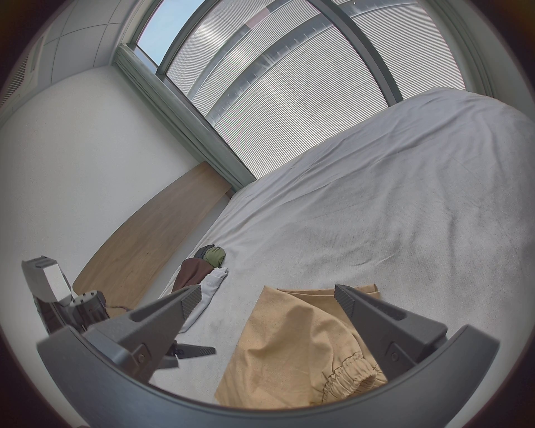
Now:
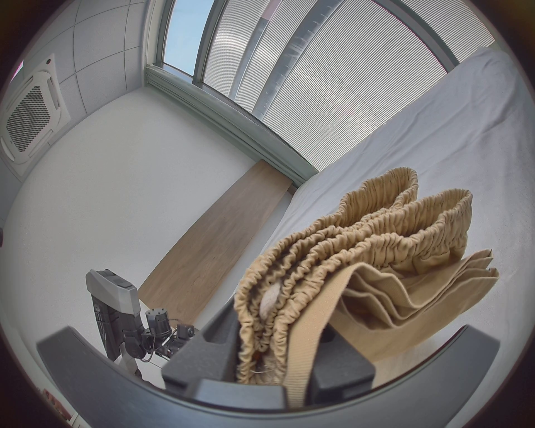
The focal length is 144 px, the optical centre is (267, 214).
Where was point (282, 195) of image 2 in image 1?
[220, 198]
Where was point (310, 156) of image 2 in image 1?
[250, 165]
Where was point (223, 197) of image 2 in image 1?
[161, 194]
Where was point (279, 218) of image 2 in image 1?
[214, 219]
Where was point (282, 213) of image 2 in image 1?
[218, 215]
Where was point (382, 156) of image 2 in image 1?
[303, 171]
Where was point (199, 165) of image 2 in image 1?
[143, 159]
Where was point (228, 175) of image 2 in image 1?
[170, 172]
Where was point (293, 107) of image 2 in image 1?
[242, 117]
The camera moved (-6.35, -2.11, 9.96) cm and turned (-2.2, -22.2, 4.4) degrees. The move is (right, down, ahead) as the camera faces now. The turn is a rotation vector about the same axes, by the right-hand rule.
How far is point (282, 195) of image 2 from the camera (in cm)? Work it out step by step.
Same point in image 1: (220, 198)
Lens distortion: small
Without the rotation = (220, 198) rotated by (2.2, 22.2, -4.4) degrees = (276, 195)
Disparity in x = 276 − 282 = -6 px, too small to triangulate
Depth by eye ≈ 130.0 cm
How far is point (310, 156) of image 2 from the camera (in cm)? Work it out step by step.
Same point in image 1: (250, 165)
Lens distortion: small
Without the rotation = (250, 165) rotated by (2.2, 22.2, -4.4) degrees = (303, 157)
Disparity in x = 303 − 310 = -7 px, too small to triangulate
Depth by eye ≈ 123.1 cm
